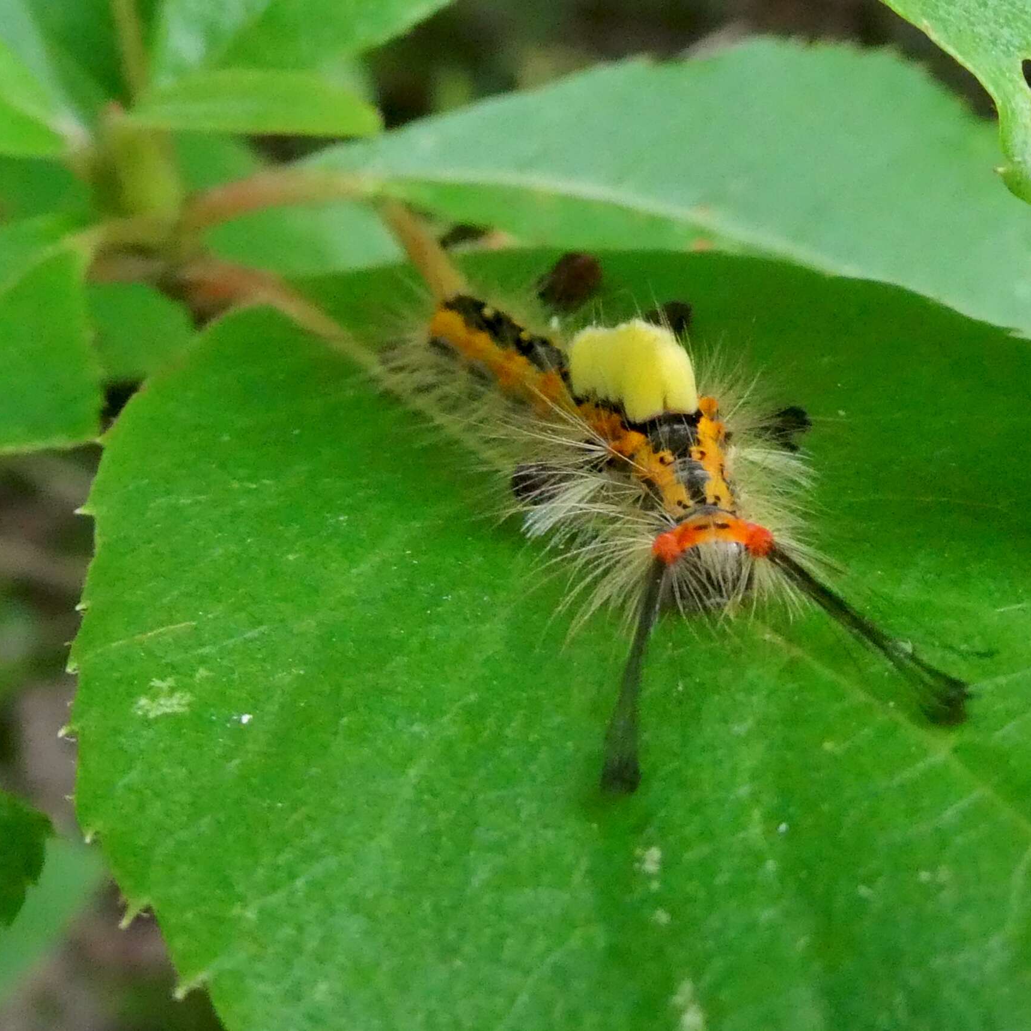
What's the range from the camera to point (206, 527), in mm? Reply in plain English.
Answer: Measured from the camera, point (206, 527) is 64 millimetres away.
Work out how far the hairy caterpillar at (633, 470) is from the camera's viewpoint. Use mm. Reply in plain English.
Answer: The photo places the hairy caterpillar at (633, 470) at a depth of 71 millimetres.
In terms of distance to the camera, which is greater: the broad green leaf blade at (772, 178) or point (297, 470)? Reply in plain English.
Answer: When the broad green leaf blade at (772, 178) and point (297, 470) are compared by camera distance, the farther is the broad green leaf blade at (772, 178).
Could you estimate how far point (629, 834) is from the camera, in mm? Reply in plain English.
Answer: The z-distance from the camera to point (629, 834) is 55 millimetres.
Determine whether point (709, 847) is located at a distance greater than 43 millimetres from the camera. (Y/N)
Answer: Y.
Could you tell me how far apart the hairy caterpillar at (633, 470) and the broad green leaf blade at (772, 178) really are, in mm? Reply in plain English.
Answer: Straight-line distance, the hairy caterpillar at (633, 470) to the broad green leaf blade at (772, 178): 27 millimetres.
